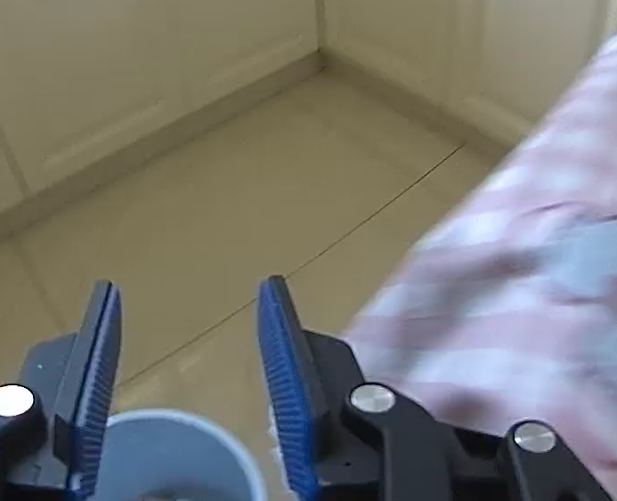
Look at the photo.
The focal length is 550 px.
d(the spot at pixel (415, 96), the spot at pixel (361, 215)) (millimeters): 356
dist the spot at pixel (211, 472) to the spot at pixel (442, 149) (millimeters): 895
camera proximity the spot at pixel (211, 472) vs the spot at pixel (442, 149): spot at pixel (211, 472)
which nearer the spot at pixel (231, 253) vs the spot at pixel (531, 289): spot at pixel (531, 289)
